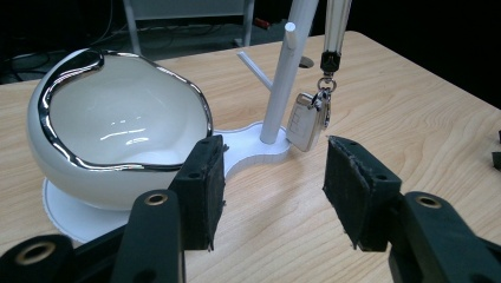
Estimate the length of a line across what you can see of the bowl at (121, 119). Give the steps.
Physical span ≈ 13.1 cm
Edge pixels: (58, 188), (160, 66)
Span in the image = sqrt((160 - 58)^2 + (188 - 66)^2) = 159 px
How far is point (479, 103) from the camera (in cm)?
46.7
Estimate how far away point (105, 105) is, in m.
0.24
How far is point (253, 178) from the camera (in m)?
0.28
